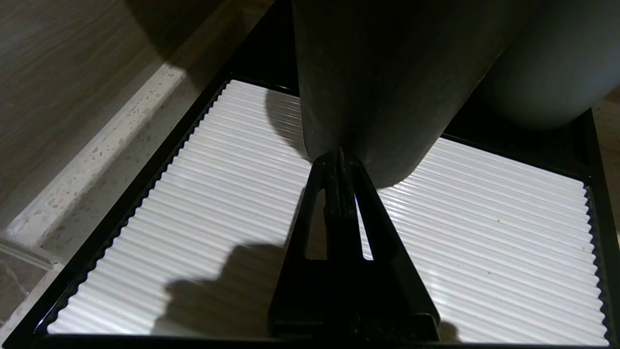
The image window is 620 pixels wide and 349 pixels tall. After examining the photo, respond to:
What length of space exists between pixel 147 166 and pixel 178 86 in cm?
9.8

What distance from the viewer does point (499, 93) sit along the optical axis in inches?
6.70

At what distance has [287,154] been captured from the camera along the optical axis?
0.163 metres

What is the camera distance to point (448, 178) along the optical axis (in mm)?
158

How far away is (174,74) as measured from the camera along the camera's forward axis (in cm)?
22.4

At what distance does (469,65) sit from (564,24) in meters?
0.086

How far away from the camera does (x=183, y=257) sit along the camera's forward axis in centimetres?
13.0

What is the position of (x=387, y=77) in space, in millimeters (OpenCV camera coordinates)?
(22, -30, 90)

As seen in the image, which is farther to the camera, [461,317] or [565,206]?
[565,206]

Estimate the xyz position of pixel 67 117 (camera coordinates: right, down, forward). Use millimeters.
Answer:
(-129, -34, 167)

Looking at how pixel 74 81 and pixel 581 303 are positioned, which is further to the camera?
pixel 74 81

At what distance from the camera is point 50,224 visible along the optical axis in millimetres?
159

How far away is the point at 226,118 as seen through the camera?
172mm

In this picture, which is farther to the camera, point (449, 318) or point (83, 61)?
point (83, 61)

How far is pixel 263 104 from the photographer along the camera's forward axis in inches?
7.03

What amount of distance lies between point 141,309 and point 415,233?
4.62 inches

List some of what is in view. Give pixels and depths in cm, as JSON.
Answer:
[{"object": "box", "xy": [145, 233], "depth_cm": 13.4}, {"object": "dark cup", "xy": [387, 87], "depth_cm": 9.3}]

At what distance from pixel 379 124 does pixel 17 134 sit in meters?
0.164
